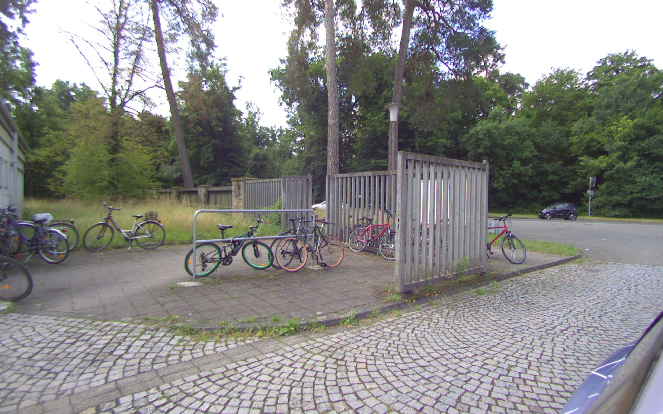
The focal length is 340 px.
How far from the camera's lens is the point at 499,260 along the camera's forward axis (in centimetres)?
866

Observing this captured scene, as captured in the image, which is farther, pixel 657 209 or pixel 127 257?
pixel 657 209

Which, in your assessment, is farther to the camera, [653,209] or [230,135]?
[230,135]

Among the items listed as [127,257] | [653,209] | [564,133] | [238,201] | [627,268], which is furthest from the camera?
[564,133]

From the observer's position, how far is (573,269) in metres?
8.46

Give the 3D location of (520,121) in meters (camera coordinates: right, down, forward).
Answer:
(21.84, -8.91, 38.73)

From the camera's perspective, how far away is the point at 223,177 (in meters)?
46.6

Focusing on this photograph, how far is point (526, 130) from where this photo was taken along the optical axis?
3830 cm

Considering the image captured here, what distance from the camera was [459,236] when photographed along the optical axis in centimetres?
629

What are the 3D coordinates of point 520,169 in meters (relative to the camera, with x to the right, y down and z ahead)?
(21.35, -3.60, 37.75)

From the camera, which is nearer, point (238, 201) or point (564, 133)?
point (238, 201)

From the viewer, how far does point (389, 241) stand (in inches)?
344

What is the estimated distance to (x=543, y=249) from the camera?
36.0 ft

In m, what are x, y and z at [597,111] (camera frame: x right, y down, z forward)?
(31.74, -10.38, 40.24)

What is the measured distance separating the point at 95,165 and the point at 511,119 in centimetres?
4062

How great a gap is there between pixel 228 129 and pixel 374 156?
2211 cm

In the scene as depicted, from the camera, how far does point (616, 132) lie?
120ft

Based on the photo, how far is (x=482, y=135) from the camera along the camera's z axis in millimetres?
38019

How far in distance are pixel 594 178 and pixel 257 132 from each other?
196 ft

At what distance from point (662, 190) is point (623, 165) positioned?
388 cm

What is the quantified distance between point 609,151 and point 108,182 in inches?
1976

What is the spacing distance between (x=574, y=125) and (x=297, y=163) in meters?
37.3

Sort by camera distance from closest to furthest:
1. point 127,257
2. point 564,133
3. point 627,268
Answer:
point 127,257 < point 627,268 < point 564,133
